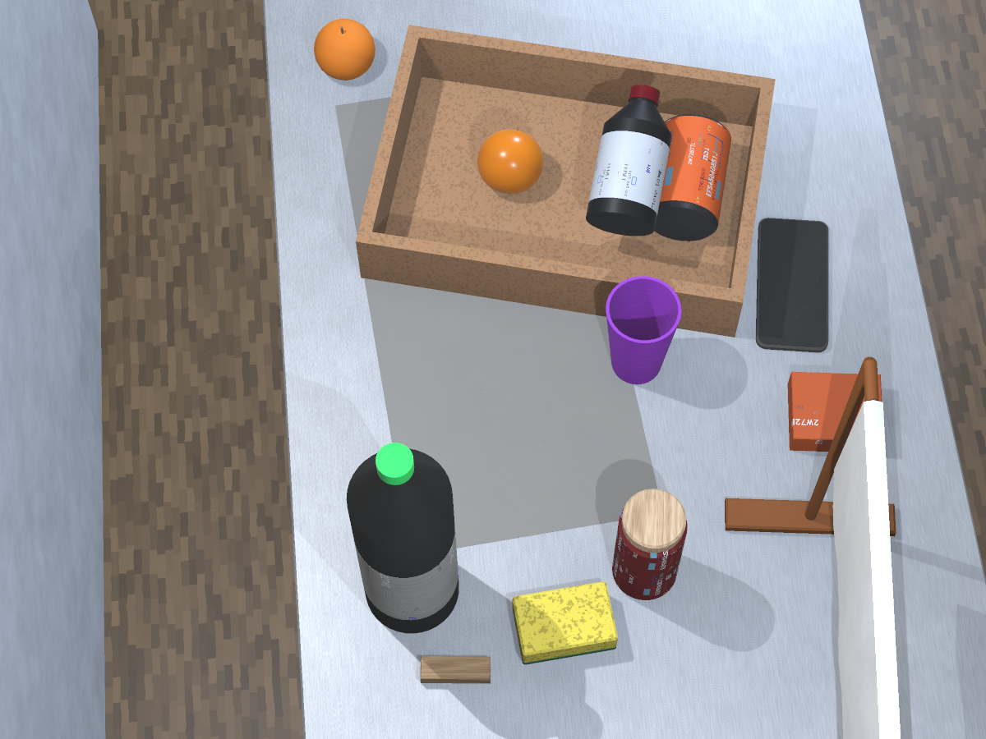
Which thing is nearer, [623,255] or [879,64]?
[623,255]

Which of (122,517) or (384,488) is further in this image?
(122,517)

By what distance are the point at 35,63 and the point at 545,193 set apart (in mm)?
755

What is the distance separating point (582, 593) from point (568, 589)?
0.53 inches

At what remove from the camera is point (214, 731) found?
2446 millimetres

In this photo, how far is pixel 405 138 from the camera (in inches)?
79.22

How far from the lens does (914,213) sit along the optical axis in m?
2.761

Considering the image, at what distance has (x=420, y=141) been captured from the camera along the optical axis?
79.60 inches

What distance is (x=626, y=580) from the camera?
1.774 m

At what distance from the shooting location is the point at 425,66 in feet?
6.687

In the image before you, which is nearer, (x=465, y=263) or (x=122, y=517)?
(x=465, y=263)

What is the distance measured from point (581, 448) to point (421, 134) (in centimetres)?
39.1

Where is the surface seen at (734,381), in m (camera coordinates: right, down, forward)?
(0.237, 0.012, 1.904)

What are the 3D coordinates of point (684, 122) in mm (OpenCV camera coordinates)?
(192, -248, 1945)

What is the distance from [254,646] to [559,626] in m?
0.825

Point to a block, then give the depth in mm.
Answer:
[455,669], 1765 mm

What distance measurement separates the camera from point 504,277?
1.899 meters

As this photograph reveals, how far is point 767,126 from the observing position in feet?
6.371

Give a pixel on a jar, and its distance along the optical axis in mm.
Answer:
(649,543), 1682 mm
